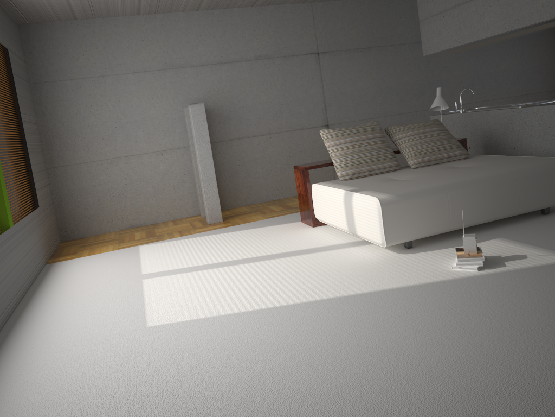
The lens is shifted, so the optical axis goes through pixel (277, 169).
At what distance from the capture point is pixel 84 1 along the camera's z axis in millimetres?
6140

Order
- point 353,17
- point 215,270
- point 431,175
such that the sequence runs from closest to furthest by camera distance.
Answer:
1. point 215,270
2. point 431,175
3. point 353,17

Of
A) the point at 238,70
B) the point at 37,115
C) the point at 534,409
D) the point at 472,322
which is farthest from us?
the point at 238,70

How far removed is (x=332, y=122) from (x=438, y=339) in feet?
19.2

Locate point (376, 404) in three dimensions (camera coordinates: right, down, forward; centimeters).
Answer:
(43, 103, 210)

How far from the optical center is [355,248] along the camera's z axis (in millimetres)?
4523

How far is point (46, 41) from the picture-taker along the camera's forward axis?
22.4ft

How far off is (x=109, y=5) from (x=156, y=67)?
114cm

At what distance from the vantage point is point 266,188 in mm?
7922

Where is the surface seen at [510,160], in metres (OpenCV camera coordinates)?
(2.46, -0.10, 5.05)

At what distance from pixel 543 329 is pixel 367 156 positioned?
3.09 m

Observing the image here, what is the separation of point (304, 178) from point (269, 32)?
3.21 metres

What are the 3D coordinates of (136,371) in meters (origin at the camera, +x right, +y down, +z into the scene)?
(-0.81, 1.15, 2.74)

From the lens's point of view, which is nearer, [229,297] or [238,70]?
[229,297]

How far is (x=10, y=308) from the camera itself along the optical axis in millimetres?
4051

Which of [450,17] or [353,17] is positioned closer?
[450,17]

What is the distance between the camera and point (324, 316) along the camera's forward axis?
3096mm

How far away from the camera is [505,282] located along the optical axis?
3.22 metres

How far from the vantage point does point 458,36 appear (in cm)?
679

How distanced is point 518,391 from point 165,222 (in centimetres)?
596

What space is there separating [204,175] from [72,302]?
281cm

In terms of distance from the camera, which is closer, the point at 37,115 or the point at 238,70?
the point at 37,115

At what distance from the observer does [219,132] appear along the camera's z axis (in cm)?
764
